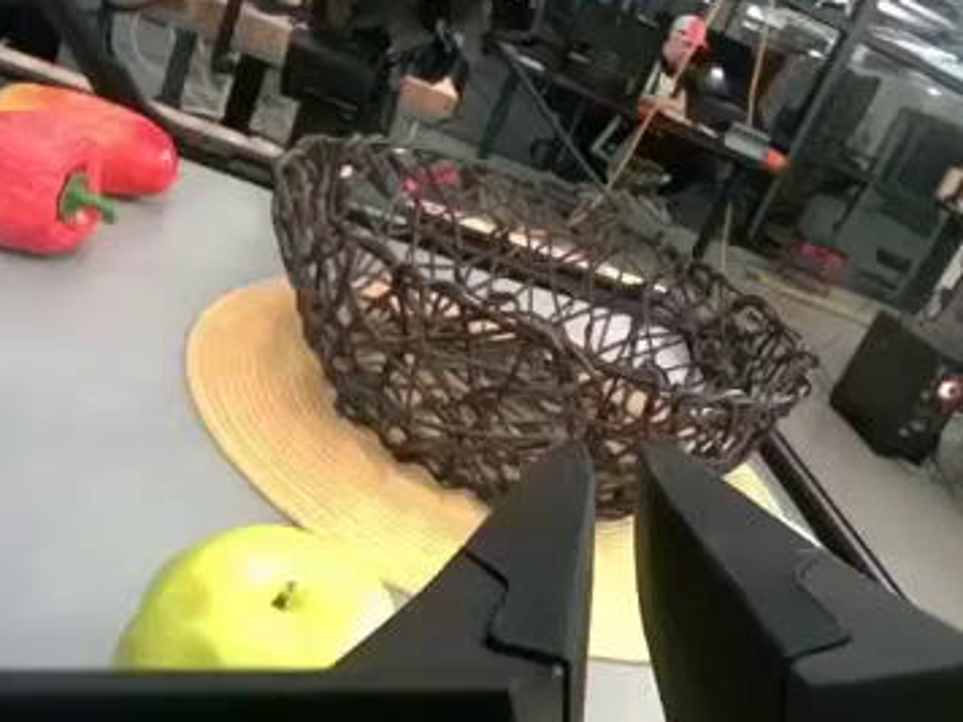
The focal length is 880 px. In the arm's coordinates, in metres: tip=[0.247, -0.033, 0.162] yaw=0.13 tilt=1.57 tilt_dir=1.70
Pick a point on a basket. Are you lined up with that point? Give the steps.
Basket: at (518, 331)
Going straight down, the gripper lands: below the image
Error right in the image ~ 0.007 m
Error up in the image ~ 0.248 m
Image right, in the arm's axes = (cos(yaw), sin(yaw)) = (cos(0.13), sin(0.13)) = (0.992, 0.130)
Image up, in the arm's axes = (-sin(yaw), cos(yaw)) = (-0.130, 0.992)
Move = error right * image right + error up * image up = 0.007 * (0.992, 0.130) + 0.248 * (-0.130, 0.992) = (-0.025, 0.247) m
Goal = tip + move = (0.247, -0.033) + (-0.025, 0.247) = (0.222, 0.214) m
Length of the move = sqrt((-0.025)**2 + 0.247**2) = 0.248 m
Lined up (within 0.02 m)? 0.248 >= 0.02, so no
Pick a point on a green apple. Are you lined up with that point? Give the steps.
Green apple: at (266, 601)
Going straight down, the gripper lands: below the image
Error right in the image ~ -0.041 m
Error up in the image ~ 0.100 m
Image right, in the arm's axes = (cos(yaw), sin(yaw)) = (cos(0.13), sin(0.13)) = (0.992, 0.130)
Image up, in the arm's axes = (-sin(yaw), cos(yaw)) = (-0.130, 0.992)
Move = error right * image right + error up * image up = -0.041 * (0.992, 0.130) + 0.100 * (-0.130, 0.992) = (-0.054, 0.094) m
Goal = tip + move = (0.247, -0.033) + (-0.054, 0.094) = (0.193, 0.061) m
Length of the move = sqrt((-0.054)**2 + 0.094**2) = 0.108 m
Lined up (within 0.02 m)? 0.108 >= 0.02, so no
